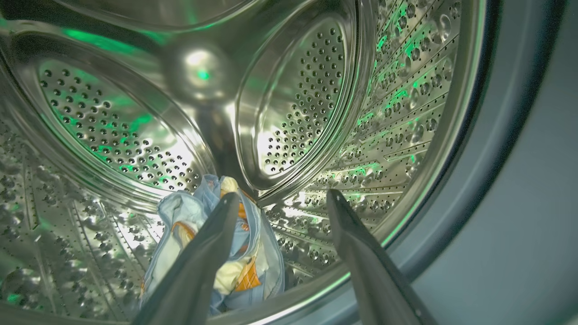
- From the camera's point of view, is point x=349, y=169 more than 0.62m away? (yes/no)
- no
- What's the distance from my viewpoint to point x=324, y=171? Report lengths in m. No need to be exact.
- 0.41m
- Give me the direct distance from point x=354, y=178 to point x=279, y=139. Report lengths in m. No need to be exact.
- 0.15m
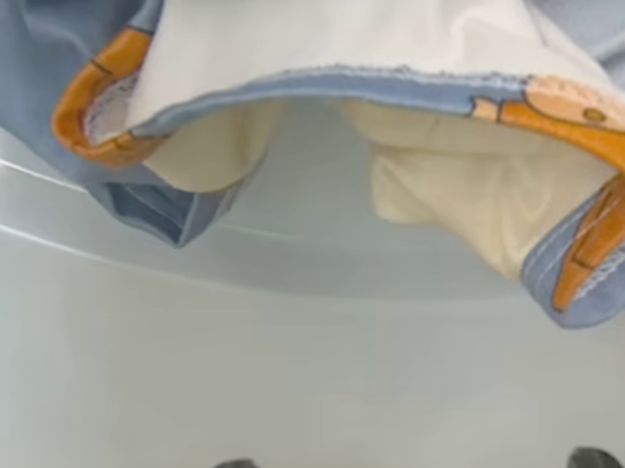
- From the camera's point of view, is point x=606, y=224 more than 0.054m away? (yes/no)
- yes
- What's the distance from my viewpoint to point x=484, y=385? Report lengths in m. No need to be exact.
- 0.25m
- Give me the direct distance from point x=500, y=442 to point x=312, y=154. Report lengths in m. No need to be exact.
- 0.13m
